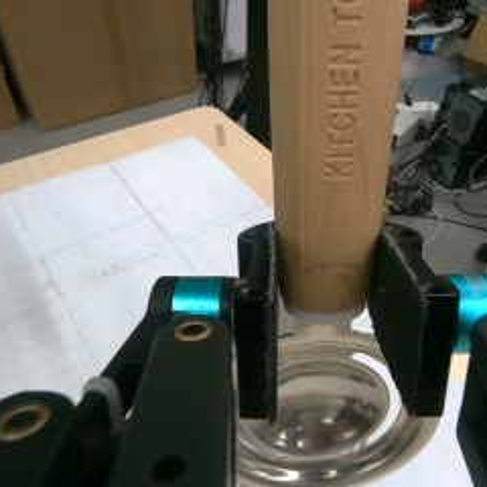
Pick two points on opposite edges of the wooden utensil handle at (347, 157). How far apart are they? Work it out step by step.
Actual span ≈ 2.3 cm
Edge pixels: (274, 157), (388, 157)
Apparent span = 388 - 274 = 114 px
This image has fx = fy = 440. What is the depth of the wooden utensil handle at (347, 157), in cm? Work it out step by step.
Distance from the camera = focal length · actual span / apparent span = 440 · 2.3 / 114 = 8.9 cm
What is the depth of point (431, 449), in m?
0.352
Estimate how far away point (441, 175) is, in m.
1.675
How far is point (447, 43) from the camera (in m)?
2.701
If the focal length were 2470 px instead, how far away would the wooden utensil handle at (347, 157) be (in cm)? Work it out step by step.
Distance from the camera = focal length · actual span / apparent span = 2470 · 2.3 / 114 = 49.8 cm
